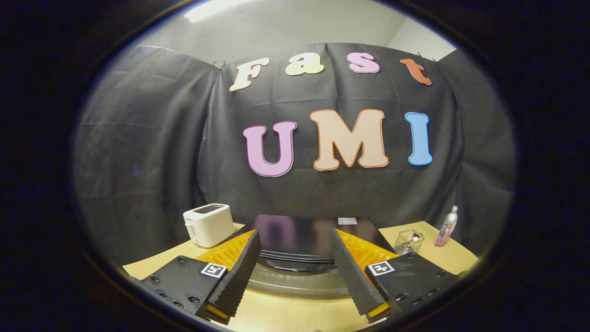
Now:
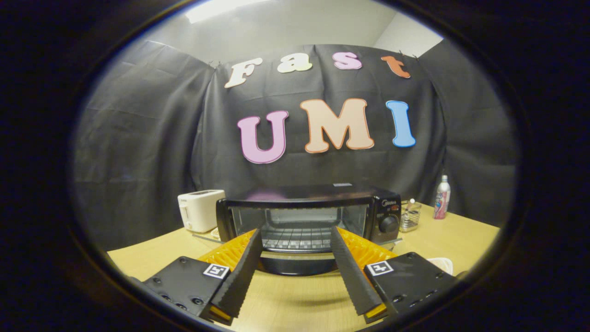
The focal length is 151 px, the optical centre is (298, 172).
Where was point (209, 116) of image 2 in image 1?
[213, 122]
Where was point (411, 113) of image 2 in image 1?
[431, 127]
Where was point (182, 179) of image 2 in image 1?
[188, 188]
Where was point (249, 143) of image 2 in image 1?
[255, 154]
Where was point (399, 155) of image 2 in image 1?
[414, 174]
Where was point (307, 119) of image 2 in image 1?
[317, 132]
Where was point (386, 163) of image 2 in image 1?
[398, 183]
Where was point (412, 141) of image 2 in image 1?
[429, 159]
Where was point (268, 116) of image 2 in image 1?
[275, 126]
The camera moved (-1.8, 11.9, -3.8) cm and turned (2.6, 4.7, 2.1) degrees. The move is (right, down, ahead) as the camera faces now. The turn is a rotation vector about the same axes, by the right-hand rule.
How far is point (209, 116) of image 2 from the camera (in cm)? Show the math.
In image 1: (213, 122)
Lens distortion: too large to triangulate
Depth by eye ~ 80.5 cm
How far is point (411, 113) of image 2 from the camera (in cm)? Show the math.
In image 1: (431, 127)
Lens distortion: too large to triangulate
Depth by eye ~ 61.9 cm
